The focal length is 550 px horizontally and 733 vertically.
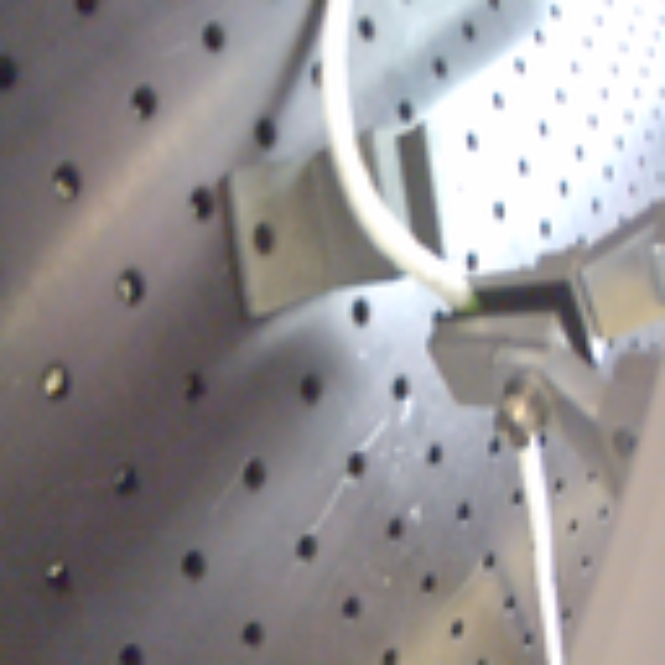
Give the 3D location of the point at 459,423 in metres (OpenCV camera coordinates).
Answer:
(0.044, 0.023, 0.191)

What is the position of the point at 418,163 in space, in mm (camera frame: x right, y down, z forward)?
(22, -35, 143)

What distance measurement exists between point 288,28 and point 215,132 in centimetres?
3.4

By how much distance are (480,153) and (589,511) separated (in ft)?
0.505

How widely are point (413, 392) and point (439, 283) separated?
5.4 centimetres

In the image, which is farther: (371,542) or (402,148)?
(371,542)

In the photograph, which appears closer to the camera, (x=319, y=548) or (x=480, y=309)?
(x=480, y=309)

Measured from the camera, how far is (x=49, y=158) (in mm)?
109

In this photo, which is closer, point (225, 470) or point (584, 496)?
point (225, 470)

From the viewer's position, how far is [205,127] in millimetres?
132

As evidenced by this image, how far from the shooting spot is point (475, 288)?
13.1 cm

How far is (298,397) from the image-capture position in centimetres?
15.1

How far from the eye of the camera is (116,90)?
0.388 ft

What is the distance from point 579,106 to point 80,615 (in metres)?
0.263

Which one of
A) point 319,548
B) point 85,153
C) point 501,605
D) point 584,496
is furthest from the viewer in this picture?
point 584,496

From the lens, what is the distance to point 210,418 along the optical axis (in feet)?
0.443

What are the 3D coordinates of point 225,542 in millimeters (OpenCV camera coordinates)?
(-29, 41, 138)

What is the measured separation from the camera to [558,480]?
237mm

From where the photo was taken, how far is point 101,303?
11.8 cm

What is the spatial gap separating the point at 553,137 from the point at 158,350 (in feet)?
0.618

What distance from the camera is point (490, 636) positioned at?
208 mm

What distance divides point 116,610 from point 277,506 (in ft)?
0.160

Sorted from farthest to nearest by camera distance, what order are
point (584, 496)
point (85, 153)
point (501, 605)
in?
point (584, 496) > point (501, 605) > point (85, 153)
